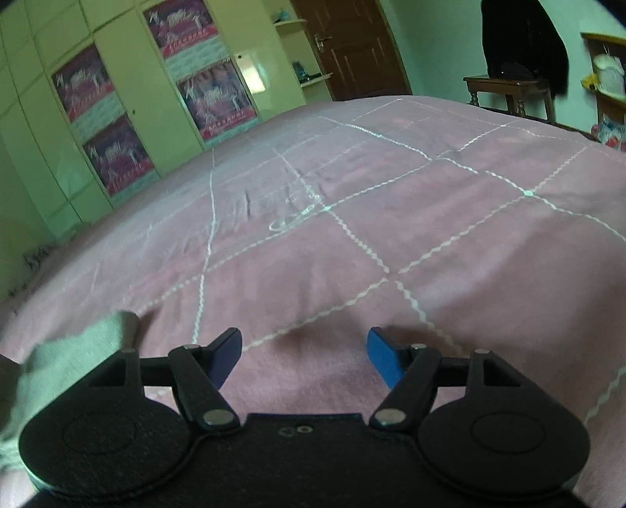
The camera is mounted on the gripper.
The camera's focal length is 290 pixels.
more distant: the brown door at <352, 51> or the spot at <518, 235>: brown door at <352, 51>
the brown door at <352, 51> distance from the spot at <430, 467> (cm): 267.0
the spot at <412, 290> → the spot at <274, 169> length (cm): 39.0
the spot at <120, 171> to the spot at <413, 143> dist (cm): 184.4
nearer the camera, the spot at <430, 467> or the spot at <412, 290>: spot at <430, 467>
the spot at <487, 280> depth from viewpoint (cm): 15.6
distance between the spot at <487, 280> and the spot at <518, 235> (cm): 5.4
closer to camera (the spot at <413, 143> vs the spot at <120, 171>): spot at <413, 143>
